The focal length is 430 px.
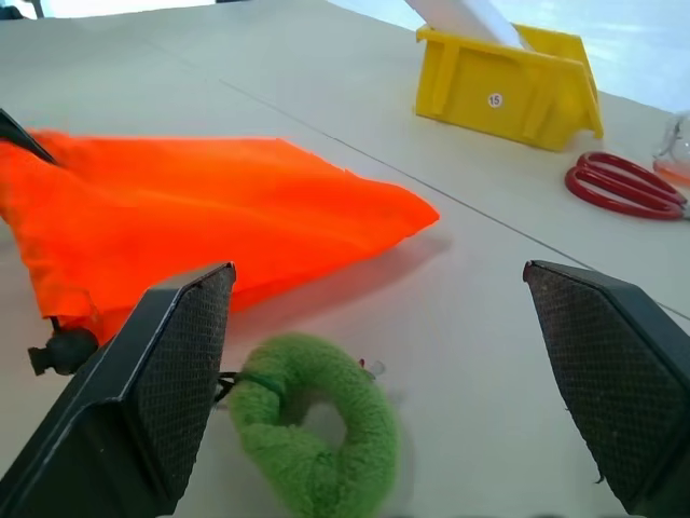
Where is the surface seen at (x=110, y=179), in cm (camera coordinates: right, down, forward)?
(-12.0, -4.1, 22.0)

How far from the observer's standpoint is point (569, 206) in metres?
0.326

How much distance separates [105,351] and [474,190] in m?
0.306

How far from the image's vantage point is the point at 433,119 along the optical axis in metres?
0.423

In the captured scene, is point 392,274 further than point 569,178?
No

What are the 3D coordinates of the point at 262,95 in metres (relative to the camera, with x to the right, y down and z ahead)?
(-0.079, -0.165, 0.431)

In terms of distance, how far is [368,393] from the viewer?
0.509 feet

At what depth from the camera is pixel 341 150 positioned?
14.10 inches

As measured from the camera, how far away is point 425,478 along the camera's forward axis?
154 mm

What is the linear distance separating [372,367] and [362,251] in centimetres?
6.4

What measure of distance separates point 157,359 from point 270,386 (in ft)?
0.330

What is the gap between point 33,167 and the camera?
0.189 m

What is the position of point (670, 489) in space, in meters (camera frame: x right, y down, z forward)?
(0.047, 0.033, 0.061)

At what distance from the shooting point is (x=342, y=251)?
0.220 m

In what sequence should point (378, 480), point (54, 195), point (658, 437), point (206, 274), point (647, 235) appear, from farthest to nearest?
1. point (647, 235)
2. point (54, 195)
3. point (378, 480)
4. point (206, 274)
5. point (658, 437)

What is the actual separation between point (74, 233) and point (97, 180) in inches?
2.10

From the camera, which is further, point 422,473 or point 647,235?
point 647,235

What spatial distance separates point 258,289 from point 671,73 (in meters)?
0.753

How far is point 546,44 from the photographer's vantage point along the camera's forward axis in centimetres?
44.9

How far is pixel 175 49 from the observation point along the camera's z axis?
51.9 centimetres

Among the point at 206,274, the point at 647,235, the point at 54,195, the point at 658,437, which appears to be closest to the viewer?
the point at 658,437

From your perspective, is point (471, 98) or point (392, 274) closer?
point (392, 274)

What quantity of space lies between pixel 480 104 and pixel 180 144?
27.6 centimetres
